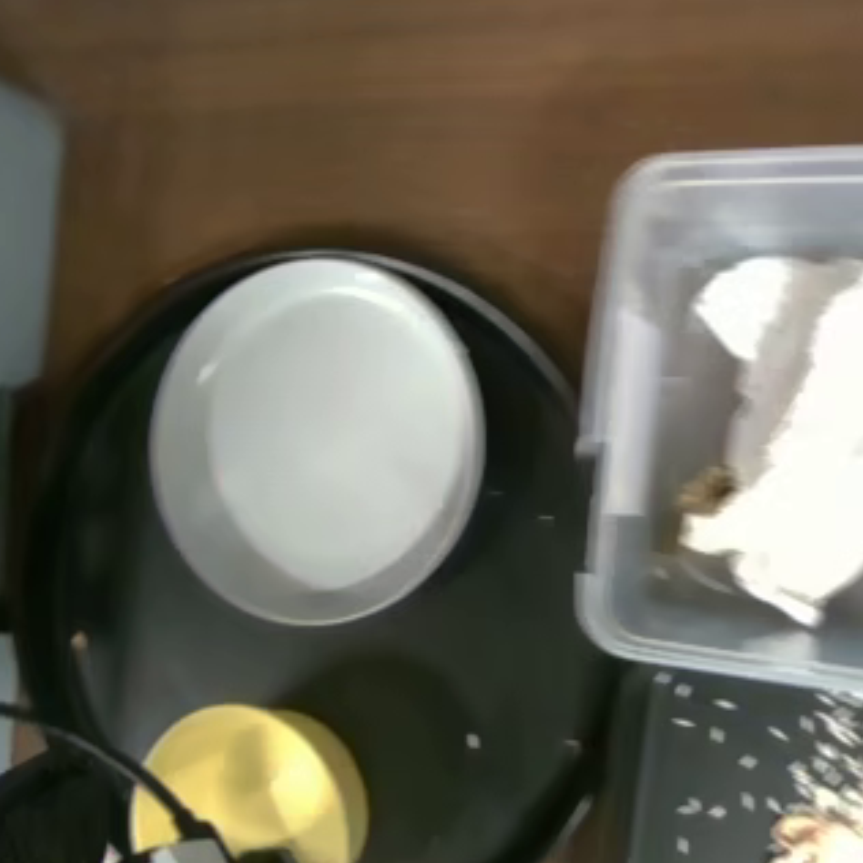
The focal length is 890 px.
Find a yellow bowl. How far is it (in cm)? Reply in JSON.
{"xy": [252, 763], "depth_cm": 46.7}
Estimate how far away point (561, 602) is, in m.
0.434
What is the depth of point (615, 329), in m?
0.332
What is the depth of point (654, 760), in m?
0.418
